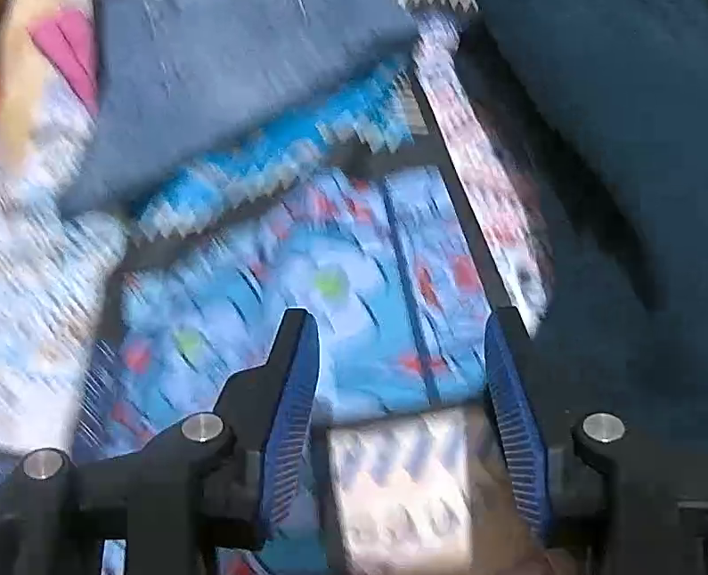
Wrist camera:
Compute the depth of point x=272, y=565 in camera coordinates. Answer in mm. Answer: 147
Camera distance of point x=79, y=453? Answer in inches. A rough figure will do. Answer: 10
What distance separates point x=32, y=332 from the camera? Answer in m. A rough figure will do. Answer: 0.29
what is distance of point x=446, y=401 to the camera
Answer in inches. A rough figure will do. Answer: 7
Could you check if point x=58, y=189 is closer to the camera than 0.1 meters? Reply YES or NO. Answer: NO
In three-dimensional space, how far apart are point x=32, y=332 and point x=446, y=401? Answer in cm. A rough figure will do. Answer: 26
